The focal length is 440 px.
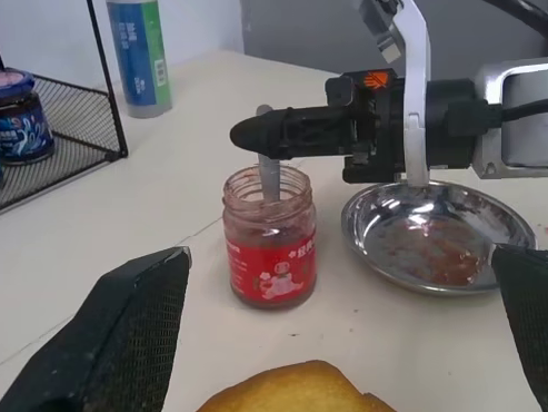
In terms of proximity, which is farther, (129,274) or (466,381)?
(466,381)

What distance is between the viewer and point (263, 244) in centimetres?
25.6

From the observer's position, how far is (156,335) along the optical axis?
0.261 feet

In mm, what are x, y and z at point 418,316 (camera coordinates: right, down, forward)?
(95, 73, 282)

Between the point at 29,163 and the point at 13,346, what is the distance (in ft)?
0.831

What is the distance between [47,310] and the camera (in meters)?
0.293

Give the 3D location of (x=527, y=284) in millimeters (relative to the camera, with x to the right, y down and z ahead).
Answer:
(49, 15, 82)

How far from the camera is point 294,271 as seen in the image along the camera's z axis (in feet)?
0.881

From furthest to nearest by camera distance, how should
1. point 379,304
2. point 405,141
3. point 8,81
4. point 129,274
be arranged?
point 8,81
point 379,304
point 405,141
point 129,274

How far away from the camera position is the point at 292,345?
262mm

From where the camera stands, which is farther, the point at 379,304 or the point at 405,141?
the point at 379,304

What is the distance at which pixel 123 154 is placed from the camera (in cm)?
47.8

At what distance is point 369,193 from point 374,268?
0.275 feet

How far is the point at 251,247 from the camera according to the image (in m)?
0.259

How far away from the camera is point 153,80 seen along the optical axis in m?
0.607

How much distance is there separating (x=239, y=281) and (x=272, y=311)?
31 mm

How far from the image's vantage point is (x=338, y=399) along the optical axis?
0.672 ft

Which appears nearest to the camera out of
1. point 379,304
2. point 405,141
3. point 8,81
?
point 405,141

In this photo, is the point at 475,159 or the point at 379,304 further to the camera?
the point at 379,304

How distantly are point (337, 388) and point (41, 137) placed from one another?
399mm

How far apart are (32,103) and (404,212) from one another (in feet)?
1.216

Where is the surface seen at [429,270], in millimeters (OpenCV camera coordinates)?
(111, 46, 306)

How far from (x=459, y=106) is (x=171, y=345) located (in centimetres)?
17.4
